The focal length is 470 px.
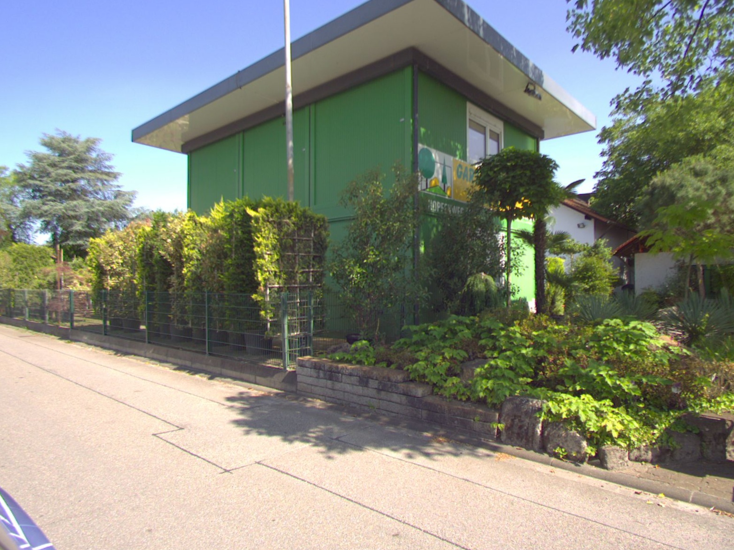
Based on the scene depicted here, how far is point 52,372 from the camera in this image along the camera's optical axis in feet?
27.7

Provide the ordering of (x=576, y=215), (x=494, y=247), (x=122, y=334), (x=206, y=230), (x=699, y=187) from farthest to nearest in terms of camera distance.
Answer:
(x=576, y=215) > (x=699, y=187) > (x=122, y=334) > (x=206, y=230) > (x=494, y=247)

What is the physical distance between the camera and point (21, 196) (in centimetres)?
5418

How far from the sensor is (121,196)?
54.2m

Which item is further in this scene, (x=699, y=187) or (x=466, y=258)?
(x=699, y=187)

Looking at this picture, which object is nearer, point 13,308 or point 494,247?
point 494,247

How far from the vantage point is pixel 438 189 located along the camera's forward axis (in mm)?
9656

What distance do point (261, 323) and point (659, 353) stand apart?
514cm

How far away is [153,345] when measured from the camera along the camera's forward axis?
389 inches

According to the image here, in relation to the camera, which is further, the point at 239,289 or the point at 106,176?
the point at 106,176

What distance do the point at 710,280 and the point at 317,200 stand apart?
16.8 meters

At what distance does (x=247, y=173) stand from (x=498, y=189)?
6912 mm

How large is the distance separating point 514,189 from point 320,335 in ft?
15.7

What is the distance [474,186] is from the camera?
10.8 m

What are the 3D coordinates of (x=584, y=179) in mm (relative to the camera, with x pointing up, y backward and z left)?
(1970, -9848, -4624)

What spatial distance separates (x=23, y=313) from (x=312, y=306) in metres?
14.9

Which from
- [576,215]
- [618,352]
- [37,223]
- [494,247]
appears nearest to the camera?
[618,352]

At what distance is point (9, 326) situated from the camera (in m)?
18.0

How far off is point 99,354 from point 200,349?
3504 mm

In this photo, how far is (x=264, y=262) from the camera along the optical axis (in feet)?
23.0

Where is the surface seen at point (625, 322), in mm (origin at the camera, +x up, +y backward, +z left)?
(-536, -5357, -2984)

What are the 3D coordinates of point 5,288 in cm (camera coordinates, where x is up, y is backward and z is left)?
(-53, -1985, 1504)

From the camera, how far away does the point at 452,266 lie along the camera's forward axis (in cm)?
891
